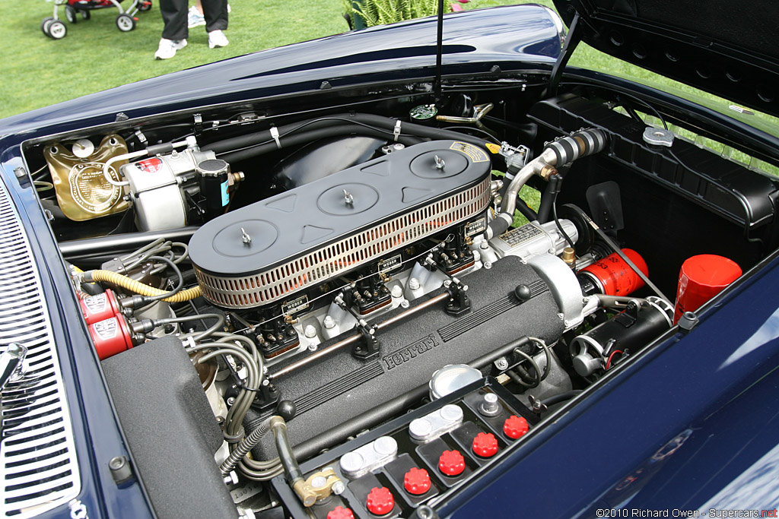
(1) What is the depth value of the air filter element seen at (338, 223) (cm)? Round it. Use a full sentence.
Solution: The air filter element seen at (338, 223) sits 143cm from the camera.
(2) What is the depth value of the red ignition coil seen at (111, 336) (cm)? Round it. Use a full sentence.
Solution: The red ignition coil seen at (111, 336) sits 129cm from the camera.
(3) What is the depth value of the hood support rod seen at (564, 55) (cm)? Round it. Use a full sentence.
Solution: The hood support rod seen at (564, 55) sits 185cm from the camera.
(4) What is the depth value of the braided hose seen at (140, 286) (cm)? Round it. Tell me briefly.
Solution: The braided hose seen at (140, 286) sits 147cm from the camera.
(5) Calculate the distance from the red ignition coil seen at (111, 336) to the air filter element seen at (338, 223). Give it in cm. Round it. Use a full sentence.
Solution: The actual distance between the red ignition coil seen at (111, 336) and the air filter element seen at (338, 223) is close to 41cm.
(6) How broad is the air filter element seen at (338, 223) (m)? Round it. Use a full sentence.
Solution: Width-wise, the air filter element seen at (338, 223) comes in at 0.16m.
